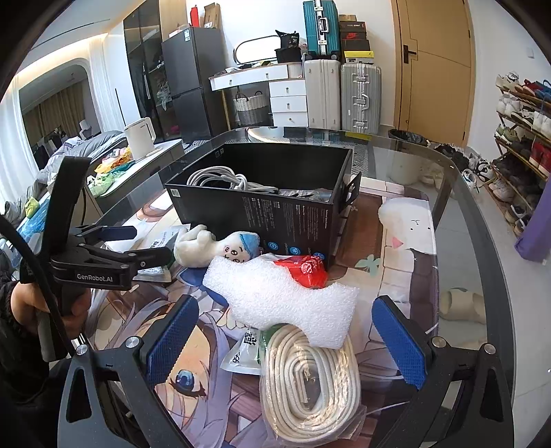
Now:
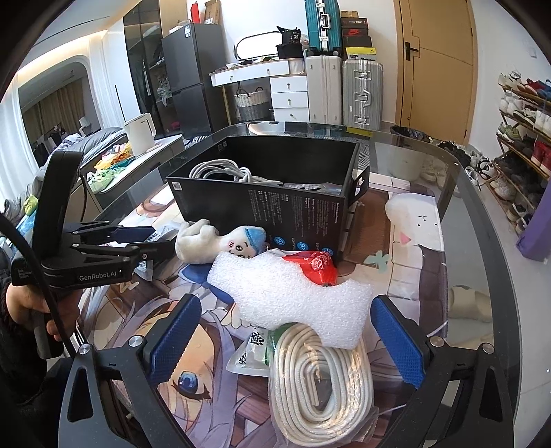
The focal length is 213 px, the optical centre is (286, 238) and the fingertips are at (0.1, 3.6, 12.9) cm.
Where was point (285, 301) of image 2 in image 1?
[274, 303]
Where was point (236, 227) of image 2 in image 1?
[231, 232]
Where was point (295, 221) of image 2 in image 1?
[287, 227]
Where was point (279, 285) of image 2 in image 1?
[269, 288]
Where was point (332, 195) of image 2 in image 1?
[321, 202]
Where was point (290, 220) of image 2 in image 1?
[282, 226]
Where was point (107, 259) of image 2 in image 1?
[107, 263]
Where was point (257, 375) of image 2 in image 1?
[250, 373]
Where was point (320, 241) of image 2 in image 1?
[311, 246]
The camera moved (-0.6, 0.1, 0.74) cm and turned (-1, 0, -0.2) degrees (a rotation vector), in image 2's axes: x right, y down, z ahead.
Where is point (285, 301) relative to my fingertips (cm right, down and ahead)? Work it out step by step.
In image 1: (274, 303)
Lens distortion: small
With the camera's turn undone = (274, 303) rotated by (1, 0, 0.2) degrees = (274, 299)
Shift in x = 274 - 285 = -11 px
Pixels from centre = 274 - 286 = -12 px
Depth = (focal length * move right - pixels from centre * move ahead) / shift = (213 * (-0.6) - (-12) * 0.74) / (-11) = (-127.8 - (-8.88)) / (-11) = -118.92 / (-11) = 10.8 cm
Right of the camera = (x - centre x) * depth / focal length = (285 - 286) * 10.8 / 213 = -0.1 cm
Down from the camera = (y - centre y) * depth / focal length = (301 - 238) * 10.8 / 213 = 3.2 cm
From the fingertips = (right, down, depth) - fingertips = (-0.1, 3.2, 10.8) - (0.1, 3.6, 12.9) = (-0.2, -0.4, -2.1) cm
Is that point where the fingertips would close? yes
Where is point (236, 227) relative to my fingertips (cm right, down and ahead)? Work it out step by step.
In image 1: (231, 232)
Lens distortion: small
With the camera's turn undone = (231, 232) rotated by (1, 0, 0.2) degrees = (231, 228)
Shift in x = 231 - 236 = -5 px, too small to triangulate
Estimated depth ≈ 19.5 cm
Right of the camera ≈ -4.7 cm
Down from the camera ≈ -1.1 cm
From the fingertips = (right, down, depth) - fingertips = (-4.7, -1.1, 19.5) - (0.1, 3.6, 12.9) = (-4.8, -4.7, 6.6) cm
Is that point where the fingertips would close? no
